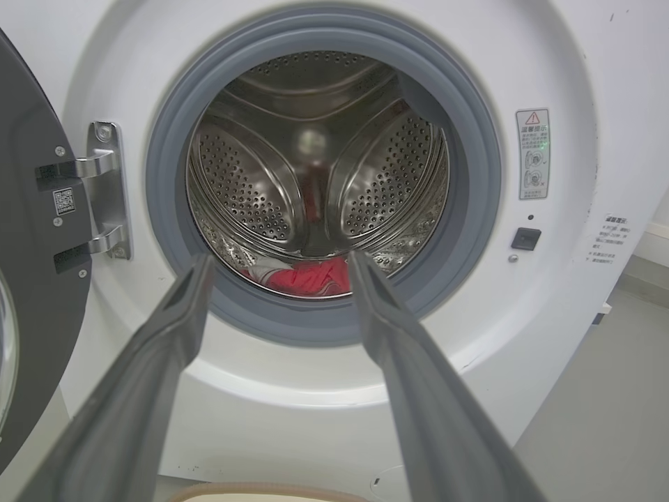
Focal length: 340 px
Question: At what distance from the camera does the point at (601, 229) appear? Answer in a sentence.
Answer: From the viewpoint of this photo, the point at (601, 229) is 34.3 cm away.

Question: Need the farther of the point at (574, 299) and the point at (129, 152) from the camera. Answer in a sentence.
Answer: Of the point at (574, 299) and the point at (129, 152), the more remote from the camera is the point at (574, 299).

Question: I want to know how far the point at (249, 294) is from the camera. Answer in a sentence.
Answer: The point at (249, 294) is at a depth of 44.1 cm.

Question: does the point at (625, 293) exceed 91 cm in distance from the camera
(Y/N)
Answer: Y.

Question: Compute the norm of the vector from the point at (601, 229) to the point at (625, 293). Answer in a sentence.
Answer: Measured point to point, the point at (601, 229) and the point at (625, 293) are 133.0 cm apart.

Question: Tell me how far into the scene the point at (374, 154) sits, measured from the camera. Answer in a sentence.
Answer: The camera depth at the point at (374, 154) is 71.0 cm.

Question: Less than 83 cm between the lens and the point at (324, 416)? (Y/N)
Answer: Y.

